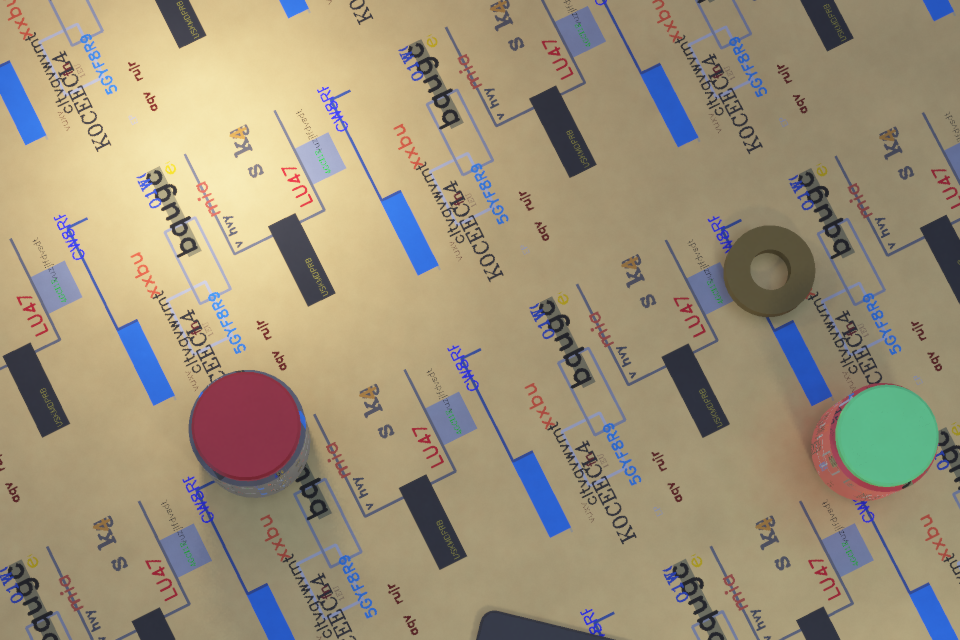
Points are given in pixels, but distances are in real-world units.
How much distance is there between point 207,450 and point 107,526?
0.572ft

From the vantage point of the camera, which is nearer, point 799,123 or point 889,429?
point 889,429

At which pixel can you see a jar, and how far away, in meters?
(250, 433), 2.184 meters

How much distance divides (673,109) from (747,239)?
0.122 metres

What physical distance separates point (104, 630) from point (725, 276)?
0.555 m

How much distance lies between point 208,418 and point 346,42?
0.358m

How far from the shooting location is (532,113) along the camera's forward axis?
2.368 meters

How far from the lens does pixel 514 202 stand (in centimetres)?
235.8

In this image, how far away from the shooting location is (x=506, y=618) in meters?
2.308

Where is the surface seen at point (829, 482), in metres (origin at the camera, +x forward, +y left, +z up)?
(2.311, -0.270, -0.125)

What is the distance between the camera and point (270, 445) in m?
2.183

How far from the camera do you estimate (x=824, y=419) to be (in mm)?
2294

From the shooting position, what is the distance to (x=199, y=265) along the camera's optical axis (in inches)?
92.30

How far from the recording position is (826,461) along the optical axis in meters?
2.271

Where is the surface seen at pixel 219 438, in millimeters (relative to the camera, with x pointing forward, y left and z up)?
(2183, 190, -86)

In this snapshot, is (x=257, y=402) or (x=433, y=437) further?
(x=433, y=437)

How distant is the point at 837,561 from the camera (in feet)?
7.642
